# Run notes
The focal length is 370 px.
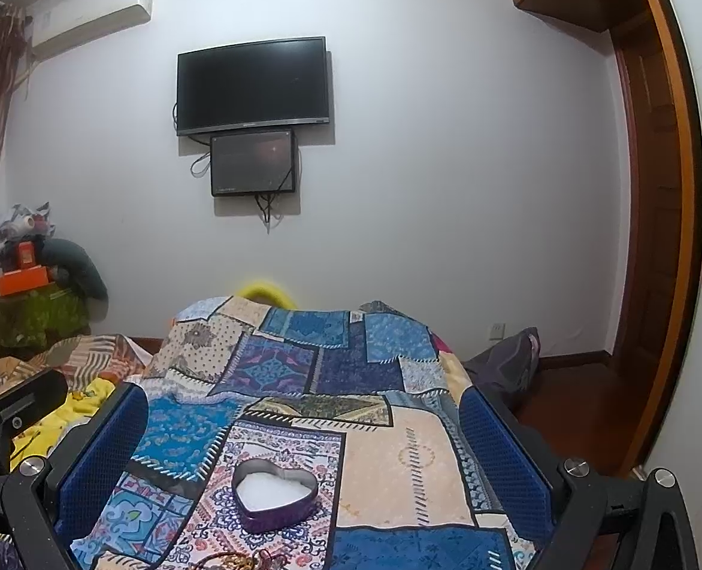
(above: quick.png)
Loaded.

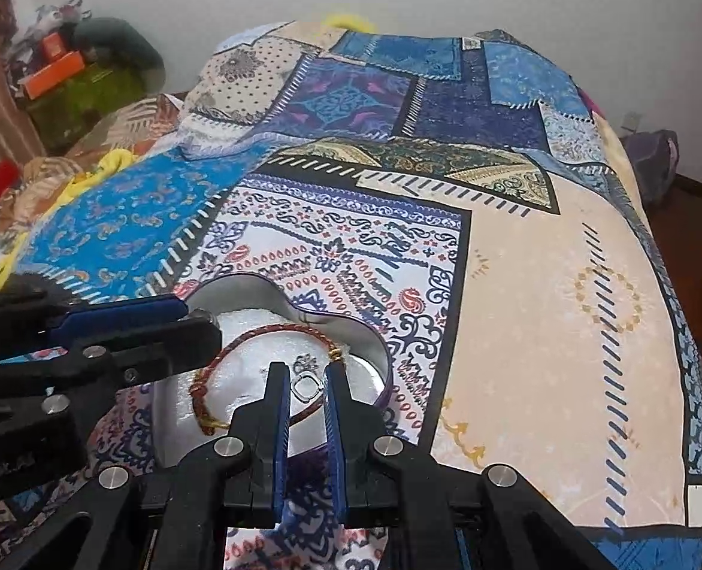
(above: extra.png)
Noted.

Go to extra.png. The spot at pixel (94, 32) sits 39.3 in from the camera.
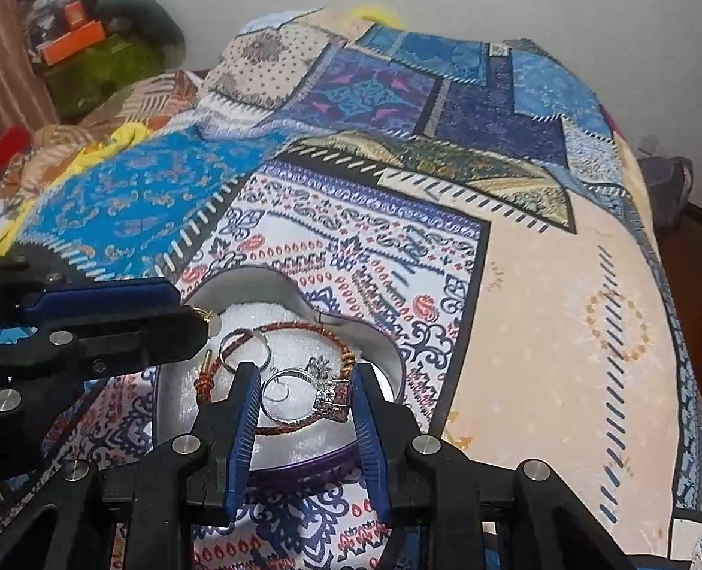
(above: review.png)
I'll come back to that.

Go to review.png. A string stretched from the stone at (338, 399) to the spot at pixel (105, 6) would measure 68.2 in.
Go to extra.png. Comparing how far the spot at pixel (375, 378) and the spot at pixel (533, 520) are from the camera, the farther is the spot at pixel (375, 378).
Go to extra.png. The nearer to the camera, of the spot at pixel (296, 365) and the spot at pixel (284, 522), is the spot at pixel (284, 522).
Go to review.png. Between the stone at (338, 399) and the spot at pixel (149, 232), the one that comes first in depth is the stone at (338, 399).
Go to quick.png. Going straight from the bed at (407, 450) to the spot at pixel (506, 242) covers 58.5 in.
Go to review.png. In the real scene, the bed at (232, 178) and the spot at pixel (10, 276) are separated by 7.6 in, point to point.
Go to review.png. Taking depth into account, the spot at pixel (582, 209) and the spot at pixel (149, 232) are 13.8 in apart.
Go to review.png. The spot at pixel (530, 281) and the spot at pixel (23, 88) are 80.0 in apart.
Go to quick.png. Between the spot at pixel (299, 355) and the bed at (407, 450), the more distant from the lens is the spot at pixel (299, 355).
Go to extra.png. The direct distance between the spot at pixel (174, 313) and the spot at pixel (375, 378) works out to 3.3 in.
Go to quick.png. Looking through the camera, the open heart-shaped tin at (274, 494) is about 14.3 in away.
